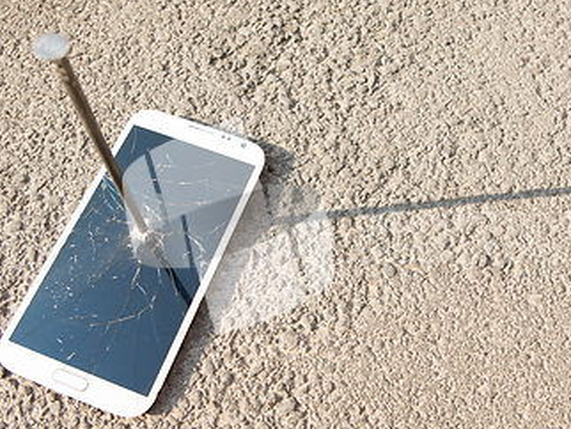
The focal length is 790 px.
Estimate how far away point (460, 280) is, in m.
0.396
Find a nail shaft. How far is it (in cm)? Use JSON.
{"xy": [87, 117], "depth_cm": 30.6}
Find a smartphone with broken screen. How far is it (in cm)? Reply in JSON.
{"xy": [133, 270], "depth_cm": 38.4}
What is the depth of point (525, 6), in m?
0.464
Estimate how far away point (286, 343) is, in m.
0.382
